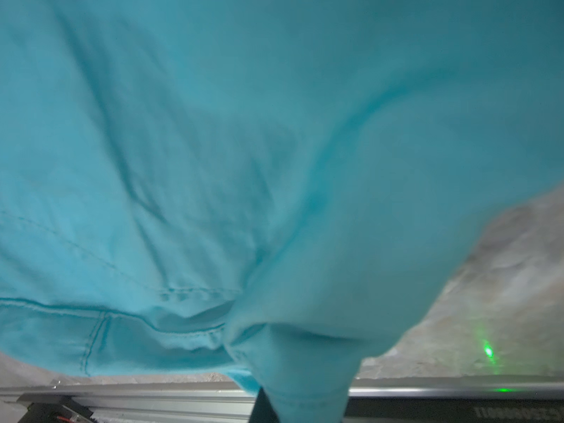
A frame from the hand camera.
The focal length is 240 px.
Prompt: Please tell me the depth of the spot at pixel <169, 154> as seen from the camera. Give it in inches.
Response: Depth: 2.9 in.

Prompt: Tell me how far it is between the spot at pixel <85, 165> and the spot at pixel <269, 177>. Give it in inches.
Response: It comes to 2.6 in.

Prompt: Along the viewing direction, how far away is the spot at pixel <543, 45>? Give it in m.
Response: 0.047 m from the camera.

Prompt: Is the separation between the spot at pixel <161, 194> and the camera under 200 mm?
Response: Yes

